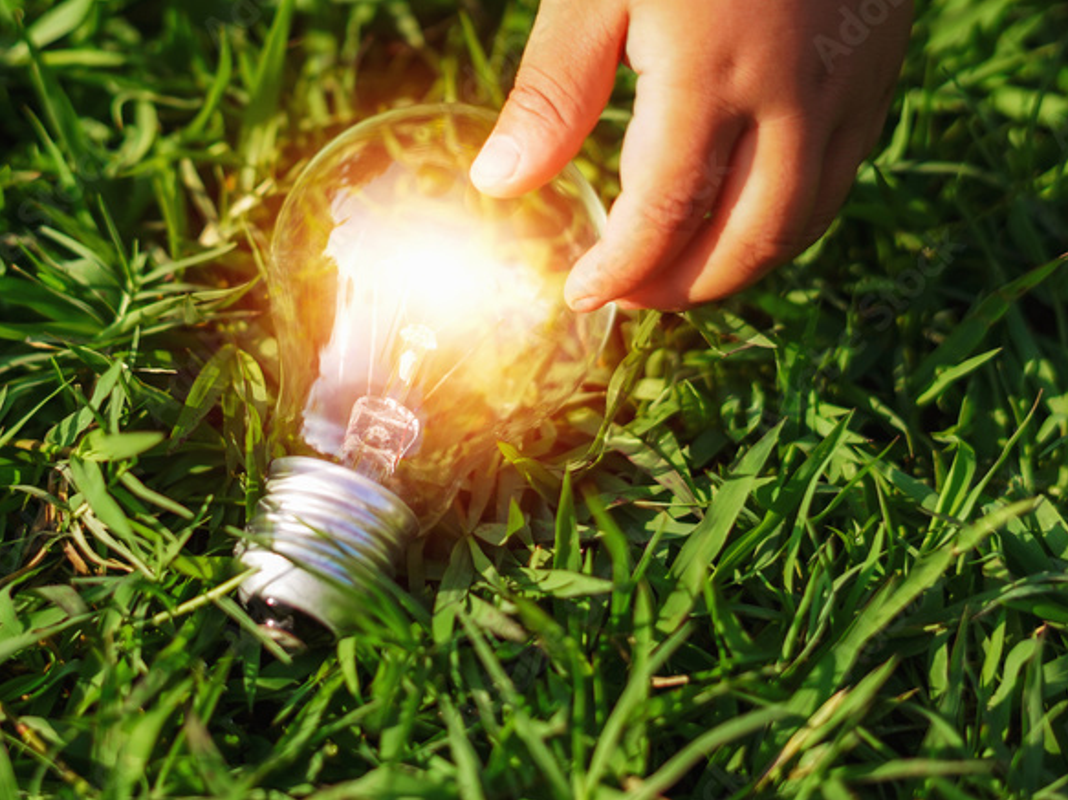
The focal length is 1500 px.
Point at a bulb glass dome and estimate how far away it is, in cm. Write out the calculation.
Position in the image: (407, 343)
Opposite edges: (305, 610), (491, 116)
Apparent size = √((491 - 305)² + (610 - 116)²) = 528 px
Real size ≈ 9.3 cm
Depth = focal length × real size / apparent size = 1500 × 9.3 / 528 = 26.4 cm
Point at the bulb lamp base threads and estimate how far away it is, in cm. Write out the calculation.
Position in the image: (321, 544)
Opposite edges: (262, 621), (370, 480)
Apparent size = √((370 - 262)² + (621 - 480)²) = 178 px
Real size ≈ 2.9 cm
Depth = focal length × real size / apparent size = 1500 × 2.9 / 178 = 24.4 cm
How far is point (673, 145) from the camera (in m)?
0.25
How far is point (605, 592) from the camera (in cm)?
25.7
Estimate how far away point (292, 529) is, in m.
0.24
